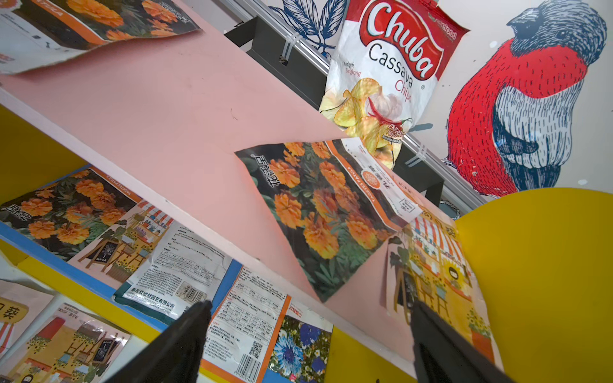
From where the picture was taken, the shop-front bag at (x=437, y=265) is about 19.9 cm away.
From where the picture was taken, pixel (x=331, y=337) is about 38.7 cm away.
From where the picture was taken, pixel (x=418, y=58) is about 29.8 cm away.
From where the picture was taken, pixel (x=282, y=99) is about 23.4 cm away.
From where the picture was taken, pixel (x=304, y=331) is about 36.8 cm away.
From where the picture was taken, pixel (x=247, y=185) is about 14.2 cm away.
